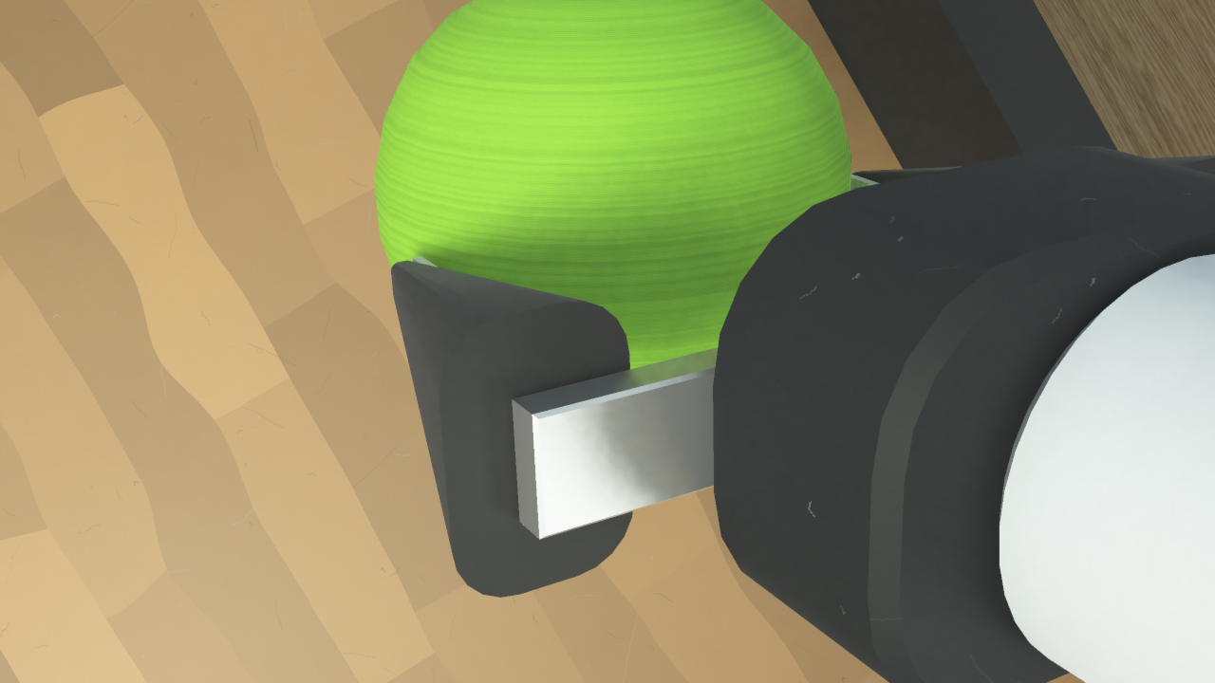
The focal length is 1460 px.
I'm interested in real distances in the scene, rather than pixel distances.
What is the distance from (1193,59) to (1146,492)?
4.501 feet

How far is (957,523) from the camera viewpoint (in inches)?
5.83

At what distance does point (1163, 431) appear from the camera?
0.434ft

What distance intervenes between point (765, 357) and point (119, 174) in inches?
14.31

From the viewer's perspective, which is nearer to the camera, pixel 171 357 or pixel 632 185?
pixel 632 185

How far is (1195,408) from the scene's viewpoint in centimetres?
13.1

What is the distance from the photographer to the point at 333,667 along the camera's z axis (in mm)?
472

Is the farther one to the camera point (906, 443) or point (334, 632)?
point (334, 632)

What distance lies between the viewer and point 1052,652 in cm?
15.1

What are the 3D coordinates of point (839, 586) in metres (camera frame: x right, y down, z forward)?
(0.024, 0.026, 0.152)

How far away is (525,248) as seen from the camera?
21.7cm

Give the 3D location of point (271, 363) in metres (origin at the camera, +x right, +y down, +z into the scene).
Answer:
(-0.109, 0.007, 0.471)

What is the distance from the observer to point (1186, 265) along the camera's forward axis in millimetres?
147

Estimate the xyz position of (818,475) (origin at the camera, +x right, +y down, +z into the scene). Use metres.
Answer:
(0.022, 0.014, 0.151)

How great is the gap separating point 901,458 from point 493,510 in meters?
0.049

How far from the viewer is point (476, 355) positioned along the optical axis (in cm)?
15.9

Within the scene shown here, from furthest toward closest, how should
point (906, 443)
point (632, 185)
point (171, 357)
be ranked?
point (171, 357) → point (632, 185) → point (906, 443)

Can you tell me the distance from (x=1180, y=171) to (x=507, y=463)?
0.281 ft

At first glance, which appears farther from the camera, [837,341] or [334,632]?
[334,632]

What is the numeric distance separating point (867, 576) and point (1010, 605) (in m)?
0.016

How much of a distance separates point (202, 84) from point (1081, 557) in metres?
0.390

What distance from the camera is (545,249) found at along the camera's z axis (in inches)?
8.53

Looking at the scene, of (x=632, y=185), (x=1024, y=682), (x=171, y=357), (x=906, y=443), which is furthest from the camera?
(x=171, y=357)
